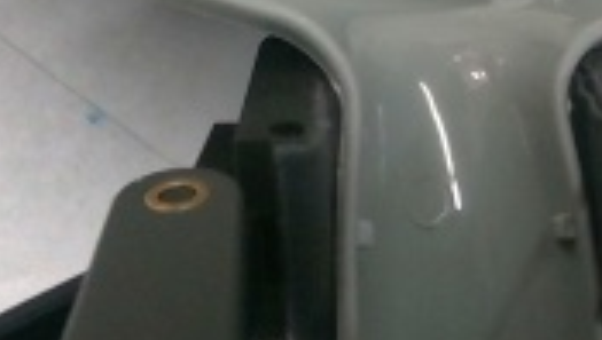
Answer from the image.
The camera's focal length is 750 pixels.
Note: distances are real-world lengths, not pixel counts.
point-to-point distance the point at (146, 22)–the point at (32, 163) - 1.1 inches.
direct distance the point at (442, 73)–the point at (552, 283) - 1.2 inches.
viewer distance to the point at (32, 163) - 4.8 inches.
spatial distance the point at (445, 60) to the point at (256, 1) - 1.0 inches.
